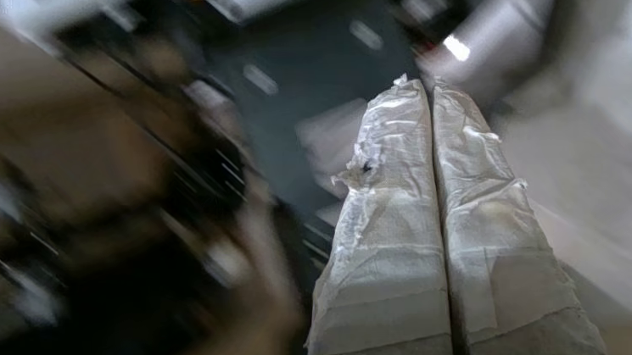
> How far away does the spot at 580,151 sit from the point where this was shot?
888 mm
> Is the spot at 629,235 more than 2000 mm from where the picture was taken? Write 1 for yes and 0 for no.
0
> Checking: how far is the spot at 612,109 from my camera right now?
825 mm
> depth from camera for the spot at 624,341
931 mm
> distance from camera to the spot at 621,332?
932 mm
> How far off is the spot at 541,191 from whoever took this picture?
970 mm
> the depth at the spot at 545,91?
906 mm
